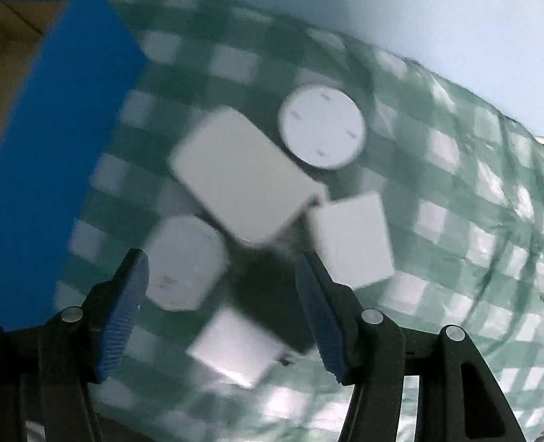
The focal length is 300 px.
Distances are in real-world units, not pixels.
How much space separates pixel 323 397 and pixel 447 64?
0.941 feet

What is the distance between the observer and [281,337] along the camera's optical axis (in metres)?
0.179

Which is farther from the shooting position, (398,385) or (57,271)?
(57,271)

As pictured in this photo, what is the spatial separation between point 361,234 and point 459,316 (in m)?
0.135

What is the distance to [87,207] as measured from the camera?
0.208m

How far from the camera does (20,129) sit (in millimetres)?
113

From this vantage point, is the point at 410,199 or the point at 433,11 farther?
the point at 410,199

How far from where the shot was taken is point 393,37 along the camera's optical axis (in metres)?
0.198

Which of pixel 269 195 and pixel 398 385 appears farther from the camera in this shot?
pixel 269 195

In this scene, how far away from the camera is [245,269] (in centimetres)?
20.2

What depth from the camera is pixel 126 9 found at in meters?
0.210

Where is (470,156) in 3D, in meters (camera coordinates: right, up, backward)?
(0.177, 0.049, -0.222)

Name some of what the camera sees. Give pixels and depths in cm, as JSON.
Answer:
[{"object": "square block", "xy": [354, 239], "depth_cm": 19.0}, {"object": "box", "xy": [47, 138], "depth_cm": 13.8}, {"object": "large rounded slab", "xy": [243, 177], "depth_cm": 18.9}, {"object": "green checked cloth", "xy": [455, 256], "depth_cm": 22.0}, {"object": "round disc", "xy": [322, 127], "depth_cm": 19.1}]

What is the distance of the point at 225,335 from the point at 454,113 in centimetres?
25.2

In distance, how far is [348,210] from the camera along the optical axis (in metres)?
0.190

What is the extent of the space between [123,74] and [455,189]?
280 millimetres

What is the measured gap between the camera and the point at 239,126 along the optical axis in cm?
18.9

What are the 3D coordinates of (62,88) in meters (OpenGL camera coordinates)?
(-0.119, 0.075, -0.132)
